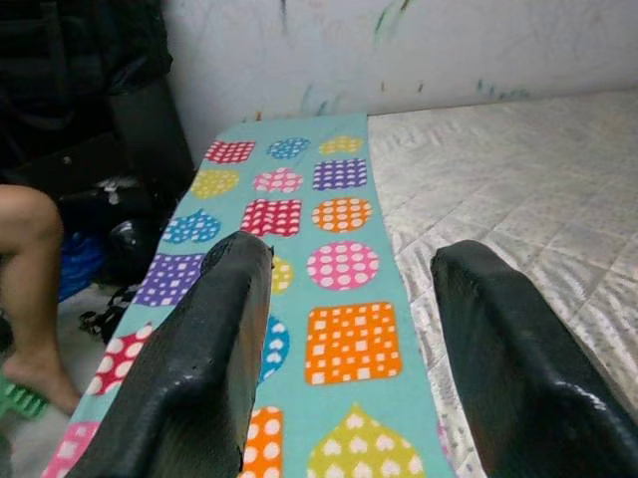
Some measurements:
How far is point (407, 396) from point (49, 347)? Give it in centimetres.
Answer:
85.6
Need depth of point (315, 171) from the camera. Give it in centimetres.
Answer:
100.2
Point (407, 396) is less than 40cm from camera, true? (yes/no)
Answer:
no
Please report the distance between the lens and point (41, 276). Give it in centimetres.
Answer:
86.9
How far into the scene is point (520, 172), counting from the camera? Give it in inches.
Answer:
35.6
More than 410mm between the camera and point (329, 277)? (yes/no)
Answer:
yes
